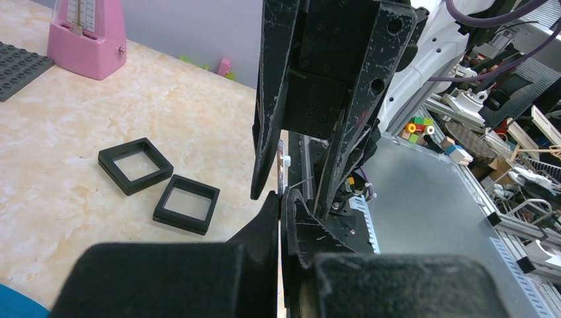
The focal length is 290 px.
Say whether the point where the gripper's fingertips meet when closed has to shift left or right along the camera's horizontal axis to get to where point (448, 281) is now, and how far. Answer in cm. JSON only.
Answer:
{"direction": "right", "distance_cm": 1.8}

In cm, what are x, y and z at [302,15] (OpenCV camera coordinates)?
(1.1, -8.7, 17.3)

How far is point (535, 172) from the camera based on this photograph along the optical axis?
2777mm

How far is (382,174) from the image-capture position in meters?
0.673

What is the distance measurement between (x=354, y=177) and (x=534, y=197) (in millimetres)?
2704

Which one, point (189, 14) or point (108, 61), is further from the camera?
point (189, 14)

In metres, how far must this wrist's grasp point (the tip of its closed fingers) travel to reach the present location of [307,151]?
0.463

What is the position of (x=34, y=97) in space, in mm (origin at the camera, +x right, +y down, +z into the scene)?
(-373, -91, 420)

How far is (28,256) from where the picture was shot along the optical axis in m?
0.278

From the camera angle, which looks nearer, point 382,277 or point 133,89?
point 382,277

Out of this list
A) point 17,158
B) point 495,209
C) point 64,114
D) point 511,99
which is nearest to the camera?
point 17,158

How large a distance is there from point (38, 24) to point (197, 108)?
346 millimetres

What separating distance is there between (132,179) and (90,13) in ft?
0.966

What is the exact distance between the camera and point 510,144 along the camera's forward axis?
10.125ft

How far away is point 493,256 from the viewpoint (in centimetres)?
61.2

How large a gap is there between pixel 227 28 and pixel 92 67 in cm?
32.8

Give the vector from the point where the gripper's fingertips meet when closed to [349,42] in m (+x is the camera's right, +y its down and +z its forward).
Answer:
(0.040, -0.091, 0.027)

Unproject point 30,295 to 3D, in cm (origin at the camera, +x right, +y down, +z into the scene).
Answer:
(-23.2, 12.4, 25.8)

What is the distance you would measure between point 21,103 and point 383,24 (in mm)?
495

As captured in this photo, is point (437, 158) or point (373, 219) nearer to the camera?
point (373, 219)

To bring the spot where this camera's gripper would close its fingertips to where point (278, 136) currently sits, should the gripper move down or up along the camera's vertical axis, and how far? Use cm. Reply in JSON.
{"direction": "up", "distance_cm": 3.3}

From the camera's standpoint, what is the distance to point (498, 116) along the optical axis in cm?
355.0

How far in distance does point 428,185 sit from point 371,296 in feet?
2.592

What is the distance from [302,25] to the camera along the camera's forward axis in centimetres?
17.6

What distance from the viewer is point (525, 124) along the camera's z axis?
336.1 centimetres

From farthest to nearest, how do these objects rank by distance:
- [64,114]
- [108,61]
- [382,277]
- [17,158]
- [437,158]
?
[437,158], [108,61], [64,114], [17,158], [382,277]

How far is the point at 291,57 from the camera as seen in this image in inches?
7.16
